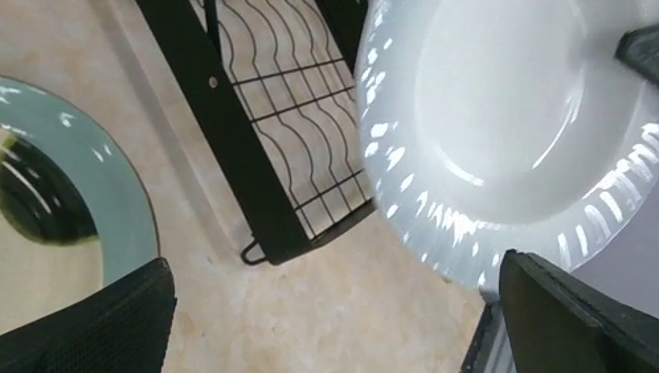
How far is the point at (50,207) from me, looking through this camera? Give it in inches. 13.7 inches.
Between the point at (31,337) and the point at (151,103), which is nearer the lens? The point at (31,337).
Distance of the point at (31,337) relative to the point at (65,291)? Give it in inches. 10.7 inches.
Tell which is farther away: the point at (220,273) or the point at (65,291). The point at (220,273).
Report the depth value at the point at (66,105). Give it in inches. 15.2 inches.
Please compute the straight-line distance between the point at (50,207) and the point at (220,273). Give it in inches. 6.1 inches.
